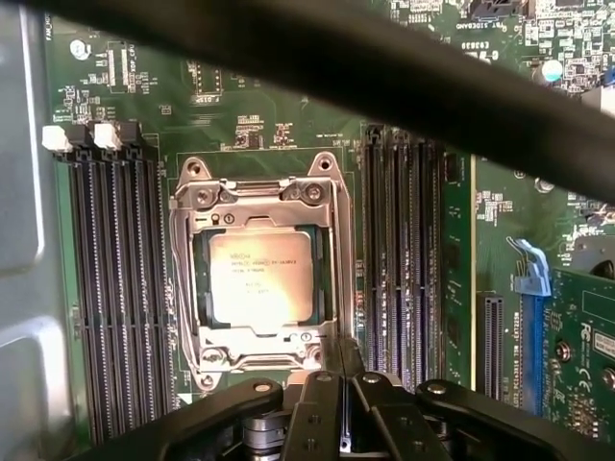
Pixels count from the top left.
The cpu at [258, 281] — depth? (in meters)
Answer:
0.158 meters.
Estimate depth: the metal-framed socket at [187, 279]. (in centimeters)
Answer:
16.1 centimeters.
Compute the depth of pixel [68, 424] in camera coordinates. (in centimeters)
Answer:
17.1 centimeters.
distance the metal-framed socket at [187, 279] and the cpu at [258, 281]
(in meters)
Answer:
0.031 meters.
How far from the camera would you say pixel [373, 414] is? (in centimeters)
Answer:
9.5 centimeters.
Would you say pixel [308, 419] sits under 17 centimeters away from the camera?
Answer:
Yes.
